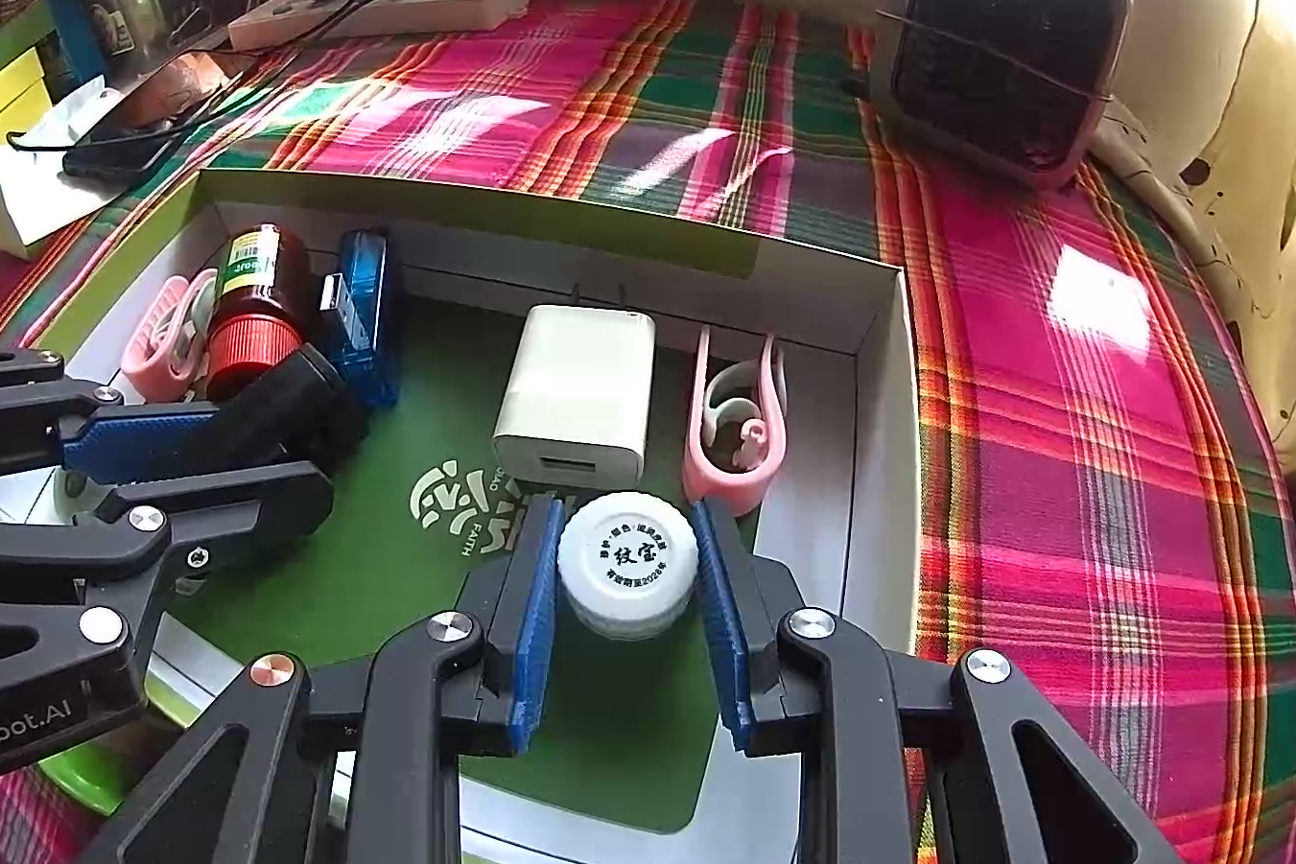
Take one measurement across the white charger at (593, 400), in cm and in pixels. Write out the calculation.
Real size ≈ 3.2 cm
Endpoints: (504, 393), (650, 406)
Size in pixels = sqrt((650 - 504)^2 + (406 - 393)^2) = 147 px
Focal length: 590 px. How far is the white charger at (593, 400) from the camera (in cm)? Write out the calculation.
Depth = focal length * real size / size in pixels = 590 * 3.2 / 147 = 12.8 cm
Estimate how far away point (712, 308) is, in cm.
15.8
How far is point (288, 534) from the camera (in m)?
0.113
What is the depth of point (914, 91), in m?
0.228
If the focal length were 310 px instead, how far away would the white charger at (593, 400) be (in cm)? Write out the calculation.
Depth = focal length * real size / size in pixels = 310 * 3.2 / 147 = 6.7 cm
